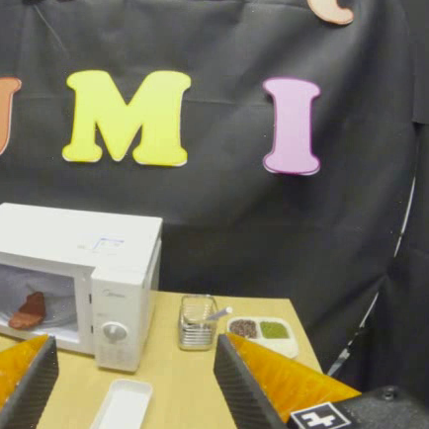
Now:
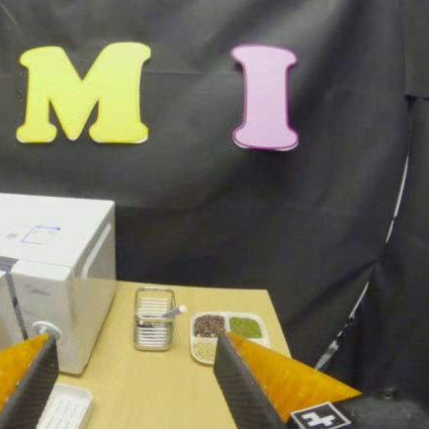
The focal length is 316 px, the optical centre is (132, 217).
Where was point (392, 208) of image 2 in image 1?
[400, 225]
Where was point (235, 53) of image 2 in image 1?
[267, 86]
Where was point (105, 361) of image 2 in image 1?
[154, 359]
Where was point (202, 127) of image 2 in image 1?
[235, 152]
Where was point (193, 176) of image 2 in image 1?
[227, 196]
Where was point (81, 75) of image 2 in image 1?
[126, 100]
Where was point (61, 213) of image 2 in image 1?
[120, 227]
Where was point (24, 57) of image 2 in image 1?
[71, 79]
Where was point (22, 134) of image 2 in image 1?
[68, 153]
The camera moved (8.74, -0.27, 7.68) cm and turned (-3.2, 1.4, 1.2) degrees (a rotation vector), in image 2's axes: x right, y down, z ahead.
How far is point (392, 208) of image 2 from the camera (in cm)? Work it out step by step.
Match in image 1: (400, 225)
Lens distortion: too large to triangulate
Depth ≈ 66.7 cm
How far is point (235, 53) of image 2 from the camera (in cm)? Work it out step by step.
Match in image 1: (267, 86)
Lens distortion: too large to triangulate
Depth ≈ 63.5 cm
